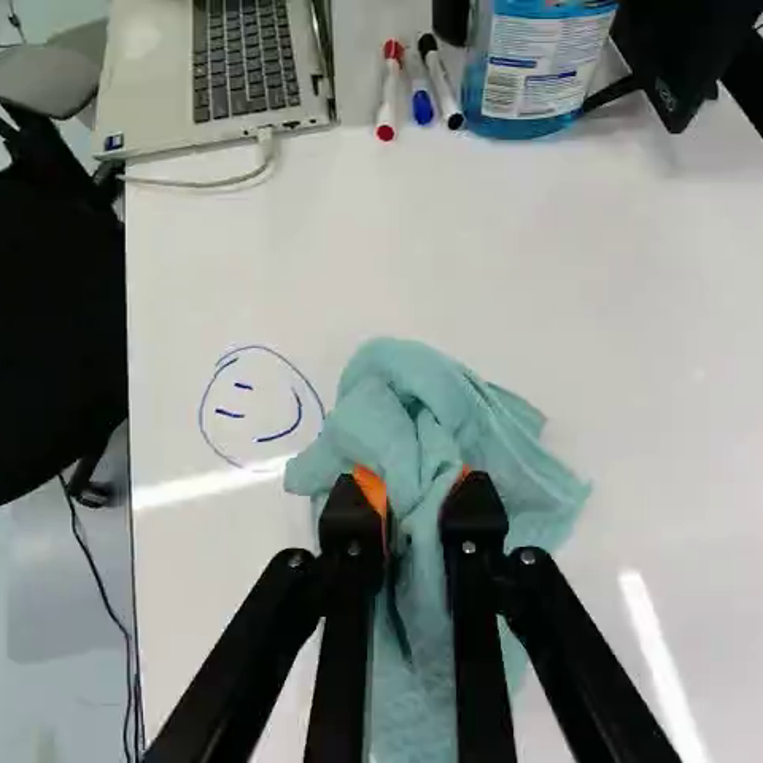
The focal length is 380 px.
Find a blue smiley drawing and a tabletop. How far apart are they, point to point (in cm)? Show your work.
Blue smiley drawing: pixel (264, 410), depth ≈ 27.6 cm
Tabletop: pixel (606, 271), depth ≈ 31.0 cm
Difference in the image plane ≈ 28.9 cm
Depth difference = 31.0 - 27.6 = 3.4 cm
Distance = √(difference in the image plane² + depth difference²) = √(28.9² + 3.4²) = 29.1 cm
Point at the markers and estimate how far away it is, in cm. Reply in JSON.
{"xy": [418, 88], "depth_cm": 36.2}
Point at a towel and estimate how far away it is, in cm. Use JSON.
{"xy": [447, 390], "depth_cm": 15.6}
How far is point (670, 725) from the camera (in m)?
0.216
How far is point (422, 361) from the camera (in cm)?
15.5
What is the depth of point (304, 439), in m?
0.269
